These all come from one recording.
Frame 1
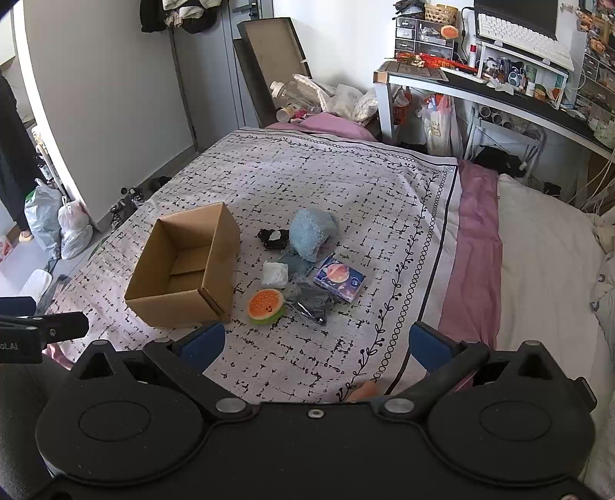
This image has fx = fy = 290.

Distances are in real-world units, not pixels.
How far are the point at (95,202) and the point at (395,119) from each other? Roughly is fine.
About 1.57 m.
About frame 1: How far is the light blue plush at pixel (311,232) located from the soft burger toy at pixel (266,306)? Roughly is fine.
Straight line: 0.13 m.
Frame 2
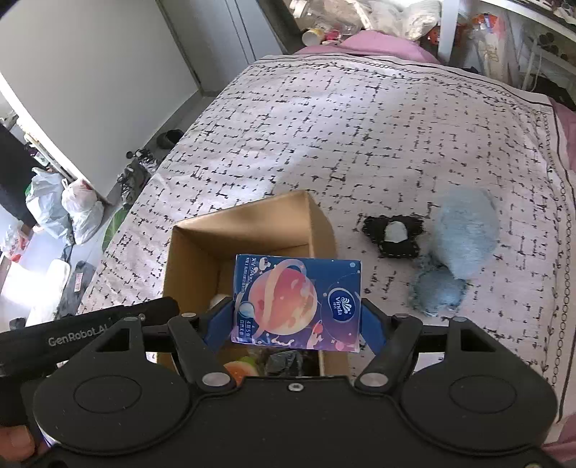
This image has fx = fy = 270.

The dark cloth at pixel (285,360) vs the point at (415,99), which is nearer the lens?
Going with the dark cloth at pixel (285,360).
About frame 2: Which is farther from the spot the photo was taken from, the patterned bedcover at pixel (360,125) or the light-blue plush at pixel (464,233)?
It would be the patterned bedcover.
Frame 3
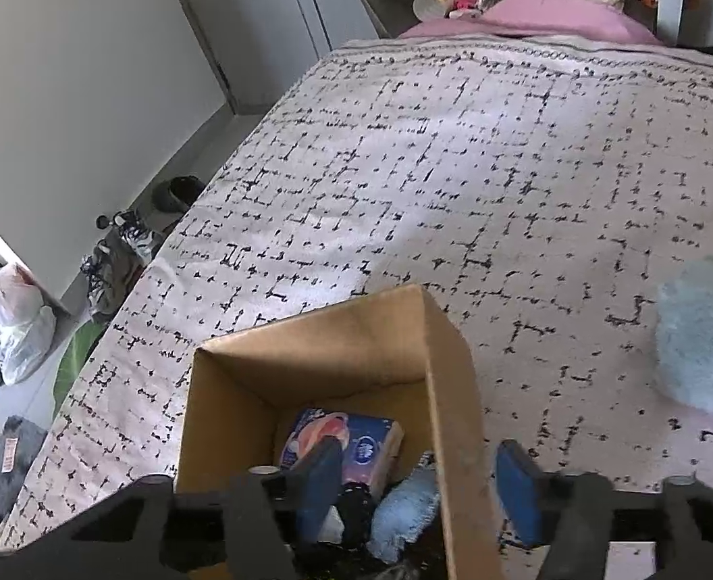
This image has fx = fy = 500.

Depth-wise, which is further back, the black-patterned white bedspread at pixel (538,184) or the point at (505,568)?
The black-patterned white bedspread at pixel (538,184) is deeper.
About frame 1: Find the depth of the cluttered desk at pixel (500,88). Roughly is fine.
Looks like 0.63 m.
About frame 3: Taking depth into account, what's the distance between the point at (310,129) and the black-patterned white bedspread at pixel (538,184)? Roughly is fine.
They're about 0.28 m apart.
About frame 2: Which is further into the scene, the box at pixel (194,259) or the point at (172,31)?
It would be the point at (172,31).
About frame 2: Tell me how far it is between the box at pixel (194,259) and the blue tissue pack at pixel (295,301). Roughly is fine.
0.20 m or so.
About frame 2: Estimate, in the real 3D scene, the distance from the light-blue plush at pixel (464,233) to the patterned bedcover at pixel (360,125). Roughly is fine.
About 0.27 m.
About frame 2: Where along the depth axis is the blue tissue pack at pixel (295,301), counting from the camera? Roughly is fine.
I'd estimate 0.12 m.
